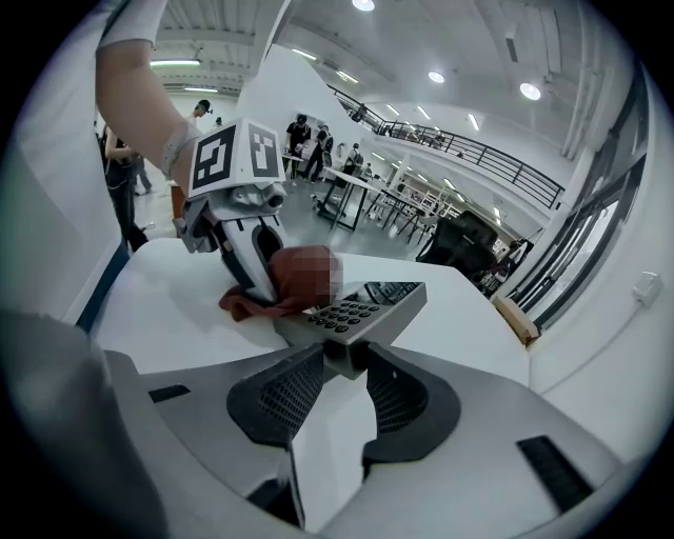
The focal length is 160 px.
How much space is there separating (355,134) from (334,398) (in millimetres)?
6194

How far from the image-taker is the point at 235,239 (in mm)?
127

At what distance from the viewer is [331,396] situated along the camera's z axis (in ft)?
0.51

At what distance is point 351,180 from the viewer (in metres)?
1.89

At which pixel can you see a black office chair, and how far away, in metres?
(464, 236), 0.968 metres

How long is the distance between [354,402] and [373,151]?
6.81 meters

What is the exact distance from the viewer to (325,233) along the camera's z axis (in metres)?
2.13

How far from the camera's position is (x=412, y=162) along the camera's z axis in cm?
481.5

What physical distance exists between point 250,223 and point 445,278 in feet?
2.23

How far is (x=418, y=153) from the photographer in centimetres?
436.5

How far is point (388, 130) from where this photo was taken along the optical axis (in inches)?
184.46

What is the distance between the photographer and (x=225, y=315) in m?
0.18

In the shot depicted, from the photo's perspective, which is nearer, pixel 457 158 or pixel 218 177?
pixel 218 177

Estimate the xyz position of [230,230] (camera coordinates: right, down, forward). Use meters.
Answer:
(-0.104, -0.034, 0.123)

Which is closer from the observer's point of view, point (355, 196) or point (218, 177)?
point (218, 177)

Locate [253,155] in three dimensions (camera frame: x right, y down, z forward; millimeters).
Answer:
(-81, -99, 111)

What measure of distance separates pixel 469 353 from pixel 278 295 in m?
0.43

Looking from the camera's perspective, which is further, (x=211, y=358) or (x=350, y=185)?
(x=350, y=185)
